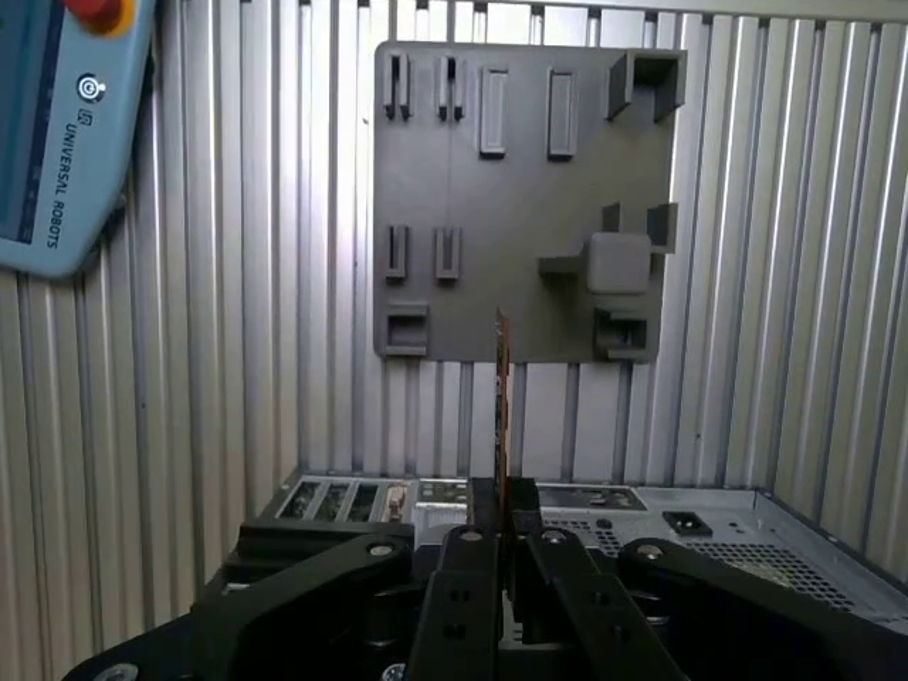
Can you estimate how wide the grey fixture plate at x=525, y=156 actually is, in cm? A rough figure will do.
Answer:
20 centimetres.
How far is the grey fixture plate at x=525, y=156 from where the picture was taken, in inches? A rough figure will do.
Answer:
15 inches.
